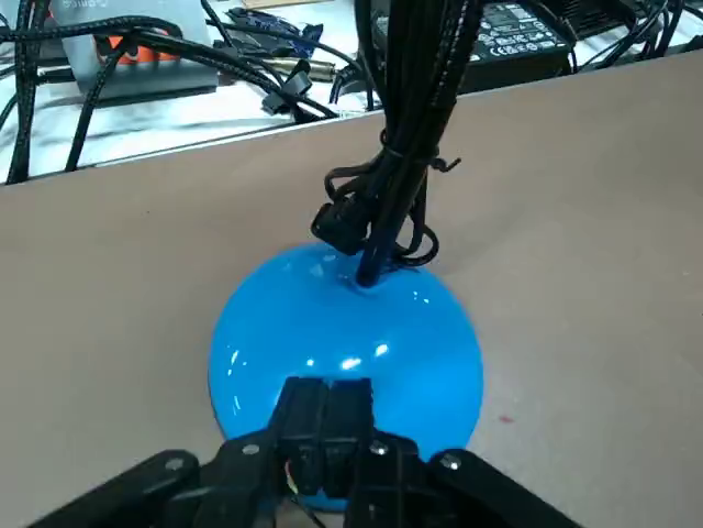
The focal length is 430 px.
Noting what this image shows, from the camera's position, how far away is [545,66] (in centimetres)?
39.2

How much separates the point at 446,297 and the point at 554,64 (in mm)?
295

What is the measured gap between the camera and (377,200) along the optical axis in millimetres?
164

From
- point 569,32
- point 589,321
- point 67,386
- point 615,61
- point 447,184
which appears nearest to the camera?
point 67,386

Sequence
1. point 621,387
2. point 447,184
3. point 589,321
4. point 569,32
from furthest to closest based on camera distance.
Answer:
point 569,32, point 447,184, point 589,321, point 621,387

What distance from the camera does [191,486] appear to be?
9.1 cm

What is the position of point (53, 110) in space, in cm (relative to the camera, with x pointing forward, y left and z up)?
(29.0, 20.7, 10.9)

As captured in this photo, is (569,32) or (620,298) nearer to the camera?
(620,298)

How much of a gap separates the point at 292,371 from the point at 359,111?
8.91 inches

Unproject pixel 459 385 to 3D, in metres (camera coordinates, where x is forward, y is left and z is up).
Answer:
(0.214, -0.053, -0.059)

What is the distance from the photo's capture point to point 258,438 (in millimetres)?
108

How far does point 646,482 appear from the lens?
0.704ft

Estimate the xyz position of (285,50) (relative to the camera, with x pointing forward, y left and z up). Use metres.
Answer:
(0.350, 0.058, 0.181)

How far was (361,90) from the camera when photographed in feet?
1.17

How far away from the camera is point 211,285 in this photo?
233 mm

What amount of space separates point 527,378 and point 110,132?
31.1 cm

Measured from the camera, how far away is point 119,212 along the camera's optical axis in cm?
24.8

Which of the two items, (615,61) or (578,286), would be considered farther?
(615,61)

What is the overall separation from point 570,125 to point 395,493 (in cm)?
37.3

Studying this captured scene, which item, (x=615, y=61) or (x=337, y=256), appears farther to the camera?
(x=615, y=61)

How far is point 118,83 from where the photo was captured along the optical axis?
0.960 feet

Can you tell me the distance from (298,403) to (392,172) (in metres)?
0.08

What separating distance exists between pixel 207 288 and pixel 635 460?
24.4cm
